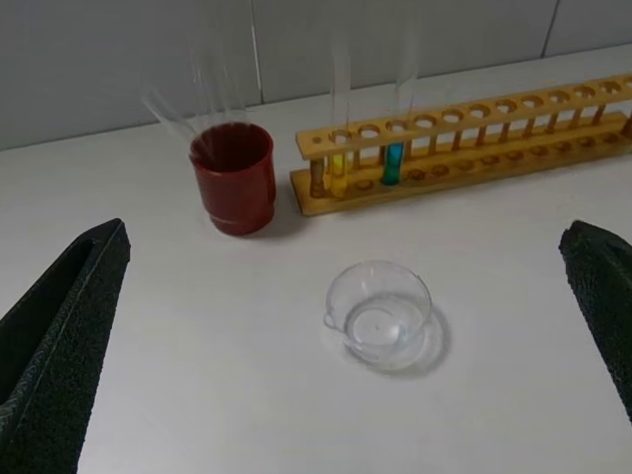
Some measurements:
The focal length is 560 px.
A straight line from the container at (380, 312) to the spot at (394, 111) would be 29.1 cm long.
The estimated depth of the dark red cup at (233, 174) from the camera is 50.9 cm.
From the lens, the wooden rack at (506, 130) is about 61.2 cm away.
Along the camera's viewing axis, the container at (380, 312) is 50.3 cm out.
Going straight from the spot at (201, 205) to the spot at (307, 84) covers 24.1 cm.
The image puts the spot at (77, 351) at a depth of 9.4 cm.
